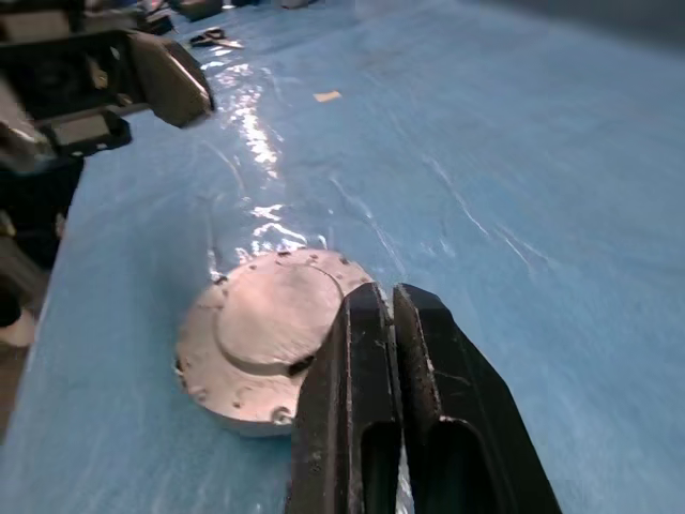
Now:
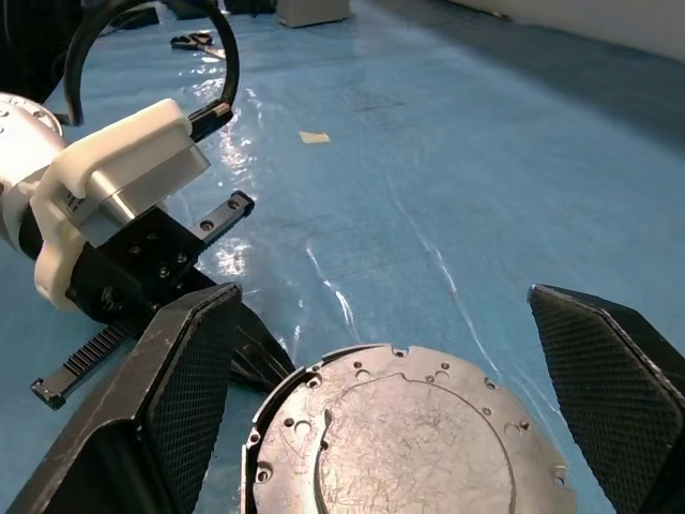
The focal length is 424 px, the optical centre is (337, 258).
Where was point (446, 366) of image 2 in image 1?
moved
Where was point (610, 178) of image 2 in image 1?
[588, 79]
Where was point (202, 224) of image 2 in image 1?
moved
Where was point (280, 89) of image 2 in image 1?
[292, 63]
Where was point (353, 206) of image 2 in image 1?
[364, 141]
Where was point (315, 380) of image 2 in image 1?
moved
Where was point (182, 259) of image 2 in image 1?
moved
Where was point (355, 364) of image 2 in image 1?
moved
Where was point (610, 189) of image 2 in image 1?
[587, 88]
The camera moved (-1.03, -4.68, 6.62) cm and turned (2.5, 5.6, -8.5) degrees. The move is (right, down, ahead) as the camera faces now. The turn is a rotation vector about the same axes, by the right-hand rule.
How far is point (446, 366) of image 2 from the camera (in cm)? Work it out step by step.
Match in image 1: it moved, so can't triangulate
Depth by eye ≈ 10.1 cm
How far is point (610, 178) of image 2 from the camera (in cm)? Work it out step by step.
Match in image 1: (588, 79)
Lens distortion: small
Without the rotation = (588, 79) rotated by (-2.5, -5.6, 8.5) degrees = (552, 142)
Shift in x = 552 − 610 = -58 px
Pixels from centre = 552 − 337 = 215 px
Depth = (focal length × move right − pixels from centre × move ahead) / shift = (424 × (-1.03) − 215 × 6.62) / (-58) = (-436.72 − 1423.3) / (-58) = -1860.02 / (-58) = 32.1 cm
